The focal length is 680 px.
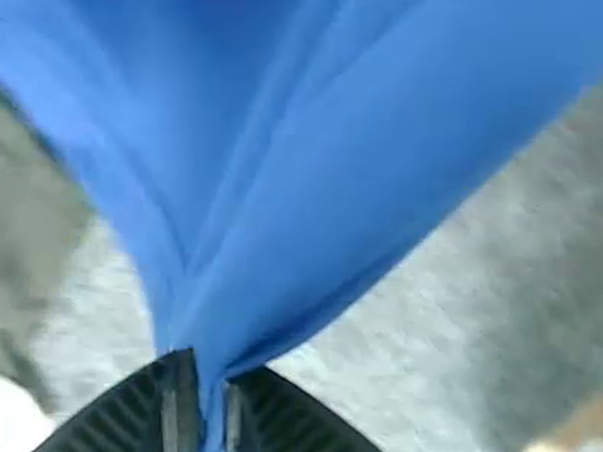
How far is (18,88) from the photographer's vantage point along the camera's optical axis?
15.9cm

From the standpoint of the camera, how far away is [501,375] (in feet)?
0.761

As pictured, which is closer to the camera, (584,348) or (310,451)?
(310,451)

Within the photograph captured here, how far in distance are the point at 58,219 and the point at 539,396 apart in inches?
6.60

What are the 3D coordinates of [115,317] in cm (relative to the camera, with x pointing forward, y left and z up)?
(20.7, 5.8, -2.9)

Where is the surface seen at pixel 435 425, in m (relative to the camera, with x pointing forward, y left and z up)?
(0.237, -0.046, -0.069)

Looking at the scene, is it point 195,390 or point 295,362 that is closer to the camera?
point 195,390

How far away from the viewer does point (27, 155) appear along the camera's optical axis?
0.182m

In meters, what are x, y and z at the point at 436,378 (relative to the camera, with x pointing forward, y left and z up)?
(0.229, -0.045, -0.051)

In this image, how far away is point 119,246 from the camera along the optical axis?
197 millimetres

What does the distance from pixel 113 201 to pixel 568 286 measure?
0.469ft

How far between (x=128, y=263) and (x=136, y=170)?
46 millimetres

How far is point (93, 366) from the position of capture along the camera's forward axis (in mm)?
213

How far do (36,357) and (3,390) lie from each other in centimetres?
1.4

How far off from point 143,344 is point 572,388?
0.470ft

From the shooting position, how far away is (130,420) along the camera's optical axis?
4.18 inches

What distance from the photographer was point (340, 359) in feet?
0.724

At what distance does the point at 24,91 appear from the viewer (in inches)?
6.27

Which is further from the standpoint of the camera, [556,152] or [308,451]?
[556,152]

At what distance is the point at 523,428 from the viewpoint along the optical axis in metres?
0.241

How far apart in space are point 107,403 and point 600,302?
171mm
